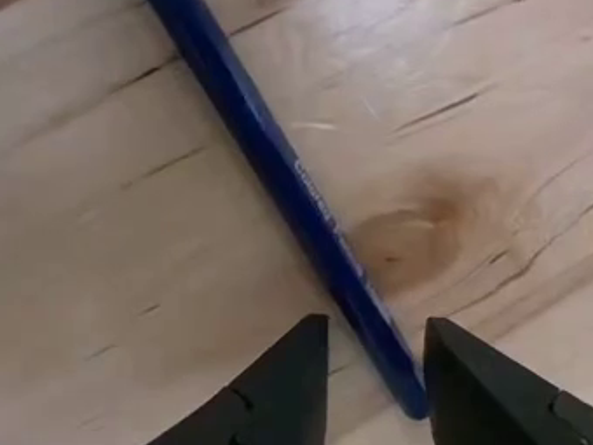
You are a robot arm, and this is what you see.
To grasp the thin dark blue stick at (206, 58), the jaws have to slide left.
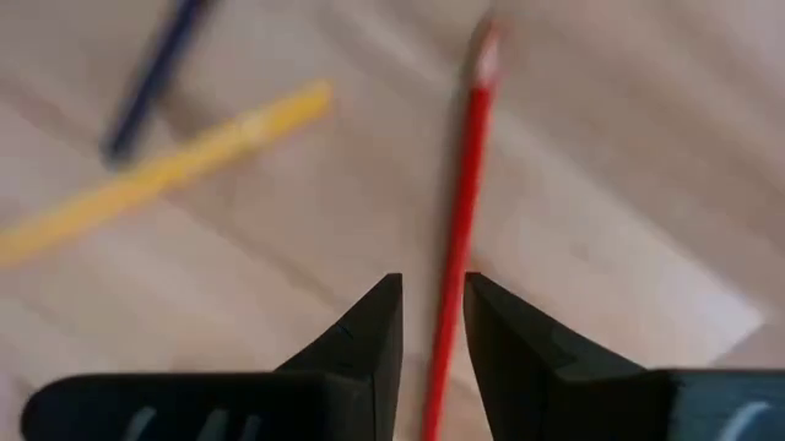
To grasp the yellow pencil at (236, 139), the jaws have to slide left.
